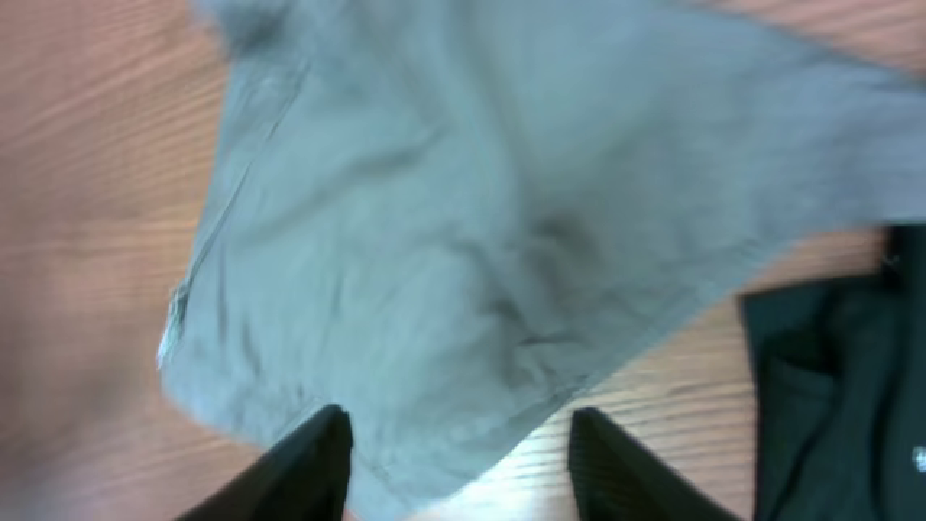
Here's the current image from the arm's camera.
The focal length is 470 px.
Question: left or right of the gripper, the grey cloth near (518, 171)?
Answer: Right.

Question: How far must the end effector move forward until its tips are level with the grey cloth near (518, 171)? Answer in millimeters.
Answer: 219 mm.

